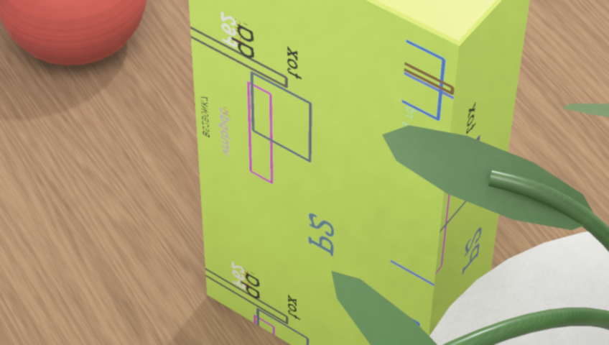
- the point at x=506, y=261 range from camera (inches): 18.4
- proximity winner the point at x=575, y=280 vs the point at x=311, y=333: point at x=575, y=280
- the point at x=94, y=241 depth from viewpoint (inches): 24.6
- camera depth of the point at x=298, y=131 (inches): 20.0
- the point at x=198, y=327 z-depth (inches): 23.6
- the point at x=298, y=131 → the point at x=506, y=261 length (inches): 3.1
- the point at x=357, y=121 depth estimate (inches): 19.2
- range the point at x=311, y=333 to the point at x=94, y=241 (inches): 3.8
